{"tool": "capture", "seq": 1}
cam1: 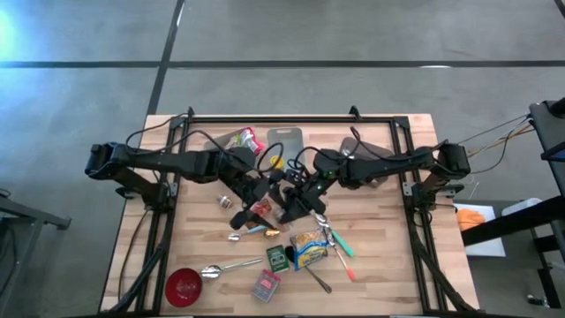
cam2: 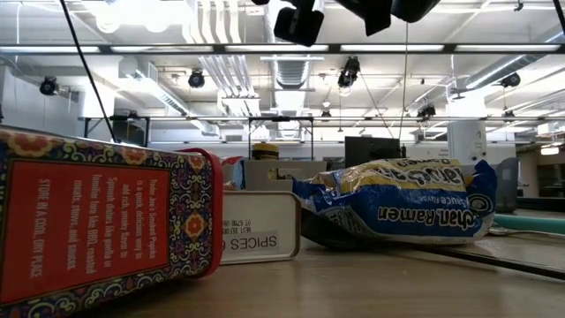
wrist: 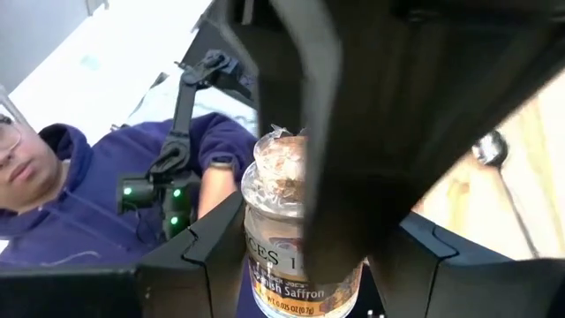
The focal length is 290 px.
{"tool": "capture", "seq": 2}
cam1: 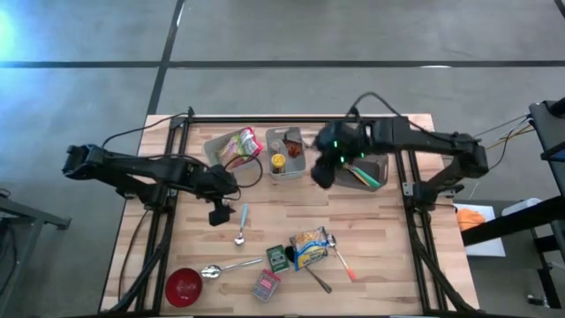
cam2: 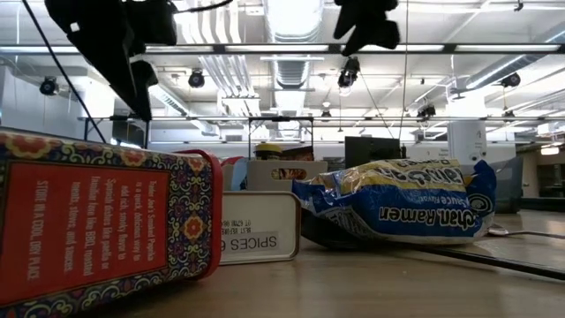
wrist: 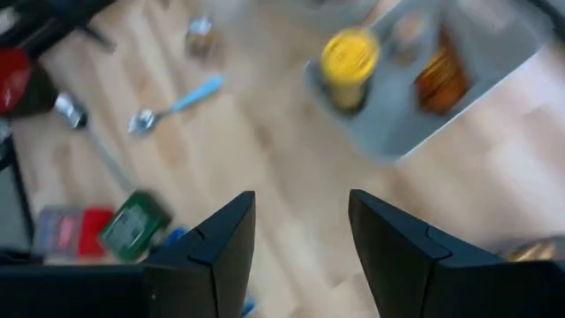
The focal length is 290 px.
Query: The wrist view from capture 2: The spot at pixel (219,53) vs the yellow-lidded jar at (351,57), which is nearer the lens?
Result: the yellow-lidded jar at (351,57)
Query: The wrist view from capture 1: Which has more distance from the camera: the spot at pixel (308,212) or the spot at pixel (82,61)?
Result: the spot at pixel (82,61)
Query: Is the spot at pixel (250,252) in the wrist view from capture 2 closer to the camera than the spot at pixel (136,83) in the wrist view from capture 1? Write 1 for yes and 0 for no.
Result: 1
